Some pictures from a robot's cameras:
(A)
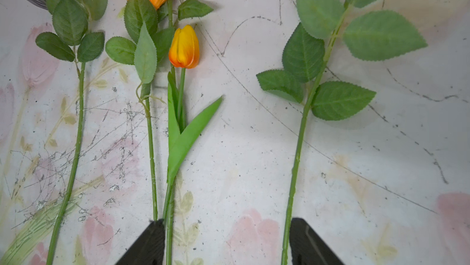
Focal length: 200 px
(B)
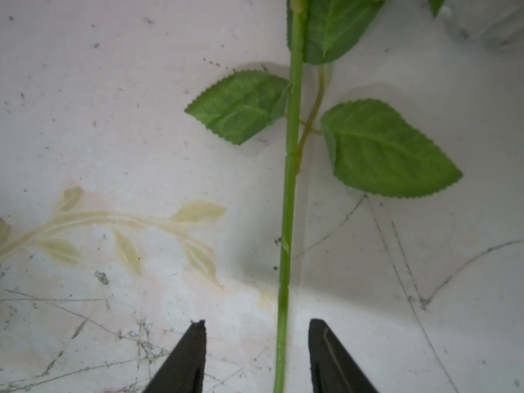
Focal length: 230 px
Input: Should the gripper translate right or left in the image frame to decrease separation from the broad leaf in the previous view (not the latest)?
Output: Right
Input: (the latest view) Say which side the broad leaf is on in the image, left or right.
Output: Right
